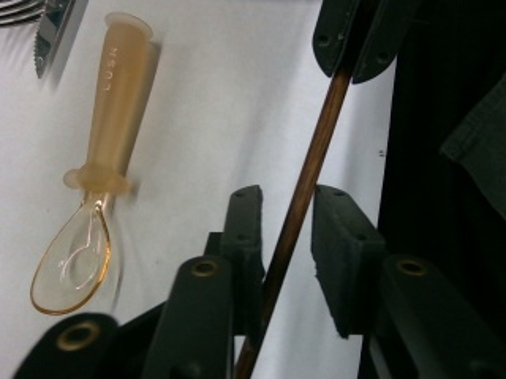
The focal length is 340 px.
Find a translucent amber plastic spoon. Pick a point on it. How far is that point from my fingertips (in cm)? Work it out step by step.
Where the fingertips would meet: pixel (288, 212), depth: about 11.4 cm
Translucent amber plastic spoon: pixel (71, 270), depth: about 14.7 cm
Forward = object depth - fingertip depth = 14.7 - 11.4 = 3.3 cm
Right of the fingertips: about -9.0 cm
Down from the fingertips: about 2.7 cm
Straight-line distance = sqrt(forward^2 + right^2 + down^2) = sqrt(3.3^2 + (-9.0)^2 + 2.7^2) = 10.0 cm
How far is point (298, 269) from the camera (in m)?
0.141
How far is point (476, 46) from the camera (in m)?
0.218
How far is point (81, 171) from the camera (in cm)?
14.5
